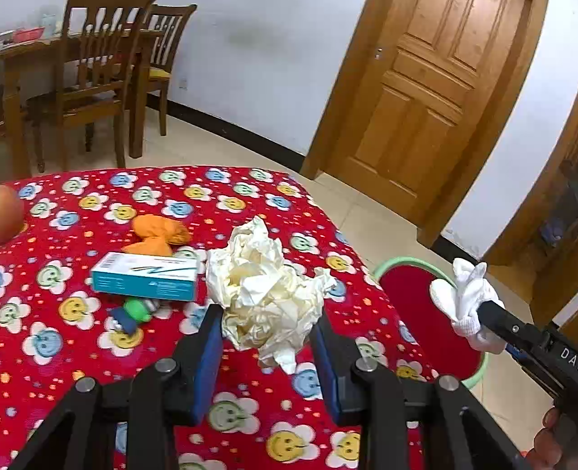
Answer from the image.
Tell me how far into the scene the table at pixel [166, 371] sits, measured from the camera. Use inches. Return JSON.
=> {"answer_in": 2.6}
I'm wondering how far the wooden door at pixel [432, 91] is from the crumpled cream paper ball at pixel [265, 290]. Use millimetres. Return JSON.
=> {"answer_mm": 1812}
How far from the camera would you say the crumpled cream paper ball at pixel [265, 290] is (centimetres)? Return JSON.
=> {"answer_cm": 9.6}
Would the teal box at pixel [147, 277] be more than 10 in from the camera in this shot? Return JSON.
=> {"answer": false}
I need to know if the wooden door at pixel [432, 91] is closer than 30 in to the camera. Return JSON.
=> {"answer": false}
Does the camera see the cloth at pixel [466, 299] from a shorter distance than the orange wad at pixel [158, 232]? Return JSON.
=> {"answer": true}
